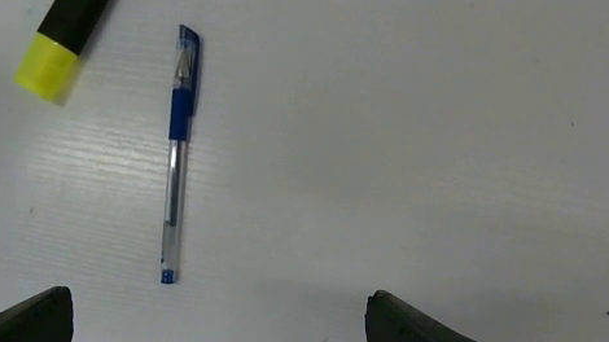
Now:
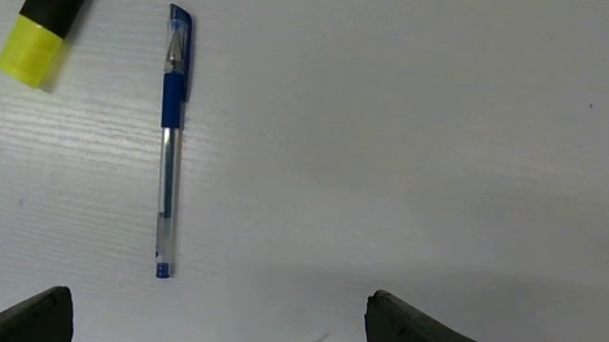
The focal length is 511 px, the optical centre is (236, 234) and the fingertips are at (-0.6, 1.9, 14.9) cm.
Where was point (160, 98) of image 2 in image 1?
[168, 113]
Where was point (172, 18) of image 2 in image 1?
[181, 38]
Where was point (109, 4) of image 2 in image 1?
[121, 24]
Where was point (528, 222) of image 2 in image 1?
[518, 234]
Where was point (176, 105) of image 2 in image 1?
[183, 119]
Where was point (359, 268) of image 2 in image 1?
[355, 277]
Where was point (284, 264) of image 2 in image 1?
[284, 272]
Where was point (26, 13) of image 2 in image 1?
[44, 31]
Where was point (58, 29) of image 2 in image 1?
[74, 46]
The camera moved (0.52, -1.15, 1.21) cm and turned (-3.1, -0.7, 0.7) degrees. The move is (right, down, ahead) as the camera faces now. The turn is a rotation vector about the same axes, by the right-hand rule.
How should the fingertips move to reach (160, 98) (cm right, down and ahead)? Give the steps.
Same point in image 1: (168, 113)
Lens distortion: small
With the camera's turn undone = (168, 113) rotated by (3.1, 0.7, -0.7) degrees = (172, 84)
Parallax in y = 84 − 98 = -14 px
Pixels from centre = 84 − 234 = -150 px
Depth = (focal length × move down − pixels from centre × move ahead) ÷ parallax = (511 × (-1.15) − (-150) × 1.21) ÷ (-14) = (-587.65 − (-181.5)) ÷ (-14) = -406.15 ÷ (-14) = 29.0 cm
Right of the camera = (x − centre x) × depth ÷ focal length = (160 − 236) × 29.0 ÷ 511 = -4.3 cm
Down from the camera = (y − centre y) × depth ÷ focal length = (98 − 234) × 29.0 ÷ 511 = -7.7 cm
From the fingertips = (right, down, depth) − fingertips = (-4.3, -7.7, 29.0) − (-0.6, 1.9, 14.9) = (-3.7, -9.6, 14.1) cm
Would the fingertips close on that exact spot? no
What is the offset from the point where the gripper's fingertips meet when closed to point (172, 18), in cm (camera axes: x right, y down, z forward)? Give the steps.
Same point in image 1: (181, 38)
Lens distortion: small
With the camera's turn undone = (181, 38) rotated by (3.1, 0.7, -0.7) degrees = (184, 7)
Parallax in x = 184 − 172 = 12 px
Pixels from centre = 184 − 236 = -52 px
Depth = (focal length × move right − pixels from centre × move ahead) ÷ parallax = (511 × 0.52 − (-52) × 1.21) ÷ 12 = (265.72 − (-62.92)) ÷ 12 = 328.64 ÷ 12 = 27.4 cm
Right of the camera = (x − centre x) × depth ÷ focal length = (172 − 236) × 27.4 ÷ 511 = -3.4 cm
Down from the camera = (y − centre y) × depth ÷ focal length = (18 − 234) × 27.4 ÷ 511 = -11.6 cm
From the fingertips = (right, down, depth) − fingertips = (-3.4, -11.6, 27.4) − (-0.6, 1.9, 14.9) = (-2.8, -13.5, 12.5) cm
Would the fingertips close on that exact spot? no
